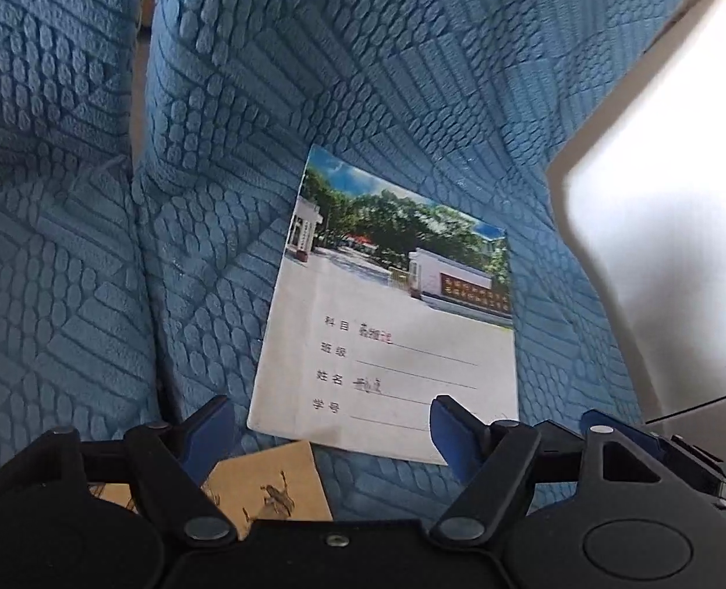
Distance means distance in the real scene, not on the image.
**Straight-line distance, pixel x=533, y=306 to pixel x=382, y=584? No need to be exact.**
31 cm.

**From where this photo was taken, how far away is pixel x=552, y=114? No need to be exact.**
32 cm.

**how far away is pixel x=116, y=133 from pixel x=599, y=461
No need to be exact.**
25 cm.

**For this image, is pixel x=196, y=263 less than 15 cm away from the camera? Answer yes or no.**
No.

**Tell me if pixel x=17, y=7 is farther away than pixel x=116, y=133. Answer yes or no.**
No.

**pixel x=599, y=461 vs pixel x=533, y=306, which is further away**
Pixel x=533, y=306.

